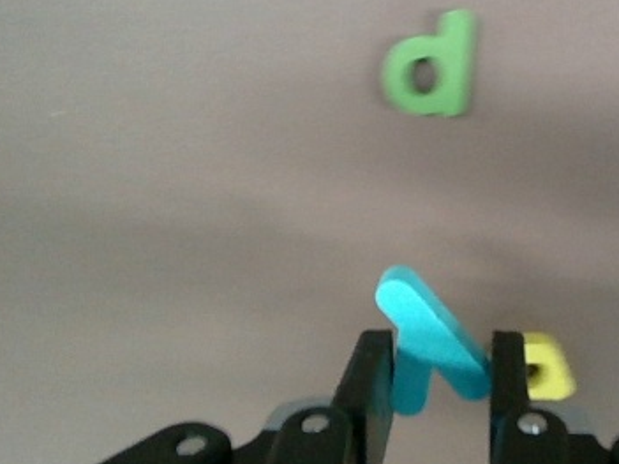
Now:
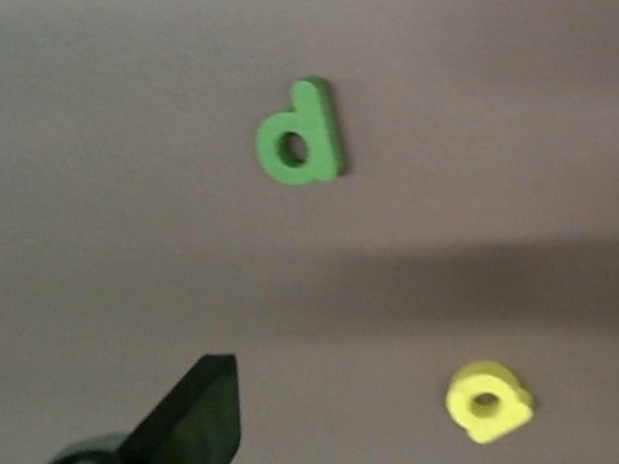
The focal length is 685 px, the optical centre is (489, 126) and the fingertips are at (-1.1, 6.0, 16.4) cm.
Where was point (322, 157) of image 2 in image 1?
[450, 91]
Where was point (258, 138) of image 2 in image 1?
[388, 58]
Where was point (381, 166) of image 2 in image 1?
[500, 117]
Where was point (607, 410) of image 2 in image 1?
out of view
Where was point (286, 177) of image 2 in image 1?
[403, 104]
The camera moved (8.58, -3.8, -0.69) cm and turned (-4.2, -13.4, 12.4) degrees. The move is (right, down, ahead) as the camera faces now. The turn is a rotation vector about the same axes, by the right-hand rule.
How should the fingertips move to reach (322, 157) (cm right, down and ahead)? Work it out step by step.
In image 1: (450, 91)
Lens distortion: small
Without the rotation = (450, 91) rotated by (4.2, 13.4, -12.4) degrees = (598, 32)
Parallax in x = 598 − 322 = 276 px
Pixels from centre = 598 − 489 = 109 px
Depth = (focal length × move right − pixels from centre × move ahead) ÷ parallax = (685 × 8.58 − 109 × (-0.69)) ÷ 276 = (5877.3 − (-75.21)) ÷ 276 = 5952.51 ÷ 276 = 21.6 cm
Right of the camera = (x − centre x) × depth ÷ focal length = (322 − 489) × 21.6 ÷ 685 = -5.3 cm
Down from the camera = (y − centre y) × depth ÷ focal length = (157 − 126) × 21.6 ÷ 685 = 1.0 cm
From the fingertips = (right, down, depth) − fingertips = (-5.3, 1.0, 21.6) − (-1.1, 6.0, 16.4) = (-4.2, -5.0, 5.2) cm
Between the fingers? no
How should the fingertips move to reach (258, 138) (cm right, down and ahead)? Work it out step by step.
In image 1: (388, 58)
Lens distortion: small
Without the rotation = (388, 58) rotated by (4.2, 13.4, -12.4) degrees = (530, 14)
Parallax in x = 530 − 258 = 272 px
Pixels from centre = 530 − 489 = 41 px
Depth = (focal length × move right − pixels from centre × move ahead) ÷ parallax = (685 × 8.58 − 41 × (-0.69)) ÷ 272 = (5877.3 − (-28.29)) ÷ 272 = 5905.59 ÷ 272 = 21.7 cm
Right of the camera = (x − centre x) × depth ÷ focal length = (258 − 489) × 21.7 ÷ 685 = -7.3 cm
Down from the camera = (y − centre y) × depth ÷ focal length = (138 − 126) × 21.7 ÷ 685 = 0.4 cm
From the fingertips = (right, down, depth) − fingertips = (-7.3, 0.4, 21.7) − (-1.1, 6.0, 16.4) = (-6.2, -5.6, 5.3) cm
Between the fingers? no
